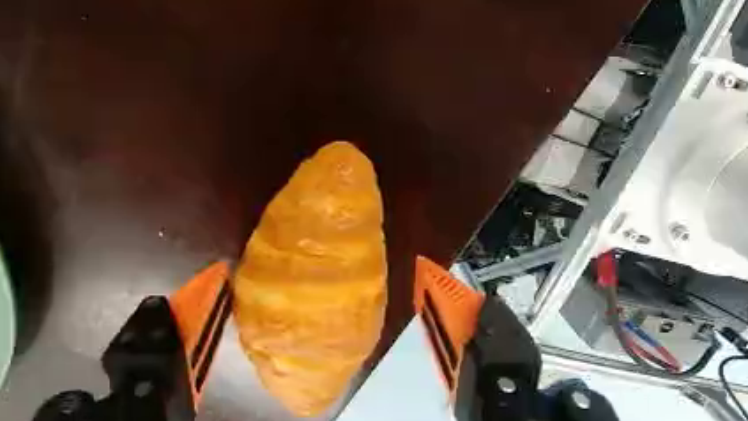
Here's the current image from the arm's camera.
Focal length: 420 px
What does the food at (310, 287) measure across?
6.0 centimetres.
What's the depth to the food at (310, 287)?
16.2 centimetres.
